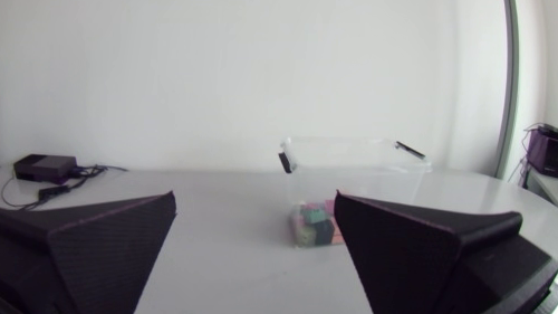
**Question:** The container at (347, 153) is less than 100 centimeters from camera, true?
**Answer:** Yes

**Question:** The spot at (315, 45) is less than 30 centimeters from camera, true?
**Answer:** No

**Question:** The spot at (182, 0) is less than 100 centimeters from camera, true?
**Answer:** Yes

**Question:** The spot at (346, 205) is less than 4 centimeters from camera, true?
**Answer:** No

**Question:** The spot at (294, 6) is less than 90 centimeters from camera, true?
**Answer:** Yes

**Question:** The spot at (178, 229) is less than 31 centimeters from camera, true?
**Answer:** No

